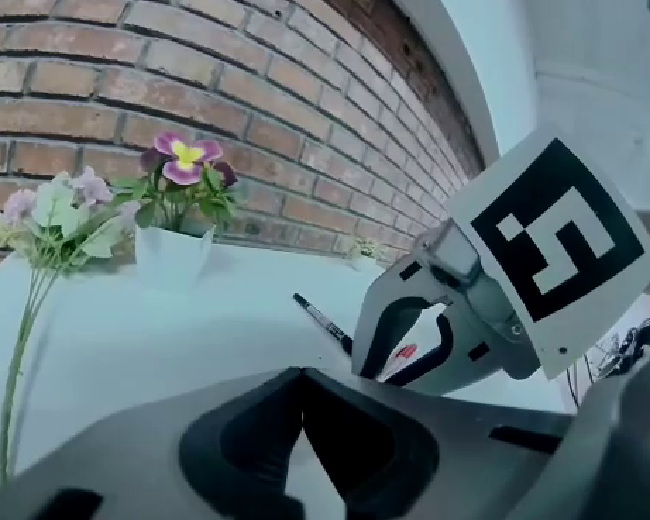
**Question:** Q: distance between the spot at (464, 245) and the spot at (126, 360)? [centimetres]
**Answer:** approx 21.0 centimetres

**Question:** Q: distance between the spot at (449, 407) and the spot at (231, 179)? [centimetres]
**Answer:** approx 23.0 centimetres

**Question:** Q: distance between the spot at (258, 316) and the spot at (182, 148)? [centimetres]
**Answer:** approx 17.7 centimetres

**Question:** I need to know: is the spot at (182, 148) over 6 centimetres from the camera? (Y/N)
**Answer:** Y

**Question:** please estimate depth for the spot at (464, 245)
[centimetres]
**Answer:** Somewhere near 9.3 centimetres.

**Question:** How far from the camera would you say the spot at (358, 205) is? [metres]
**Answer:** The spot at (358, 205) sits about 0.562 metres away.

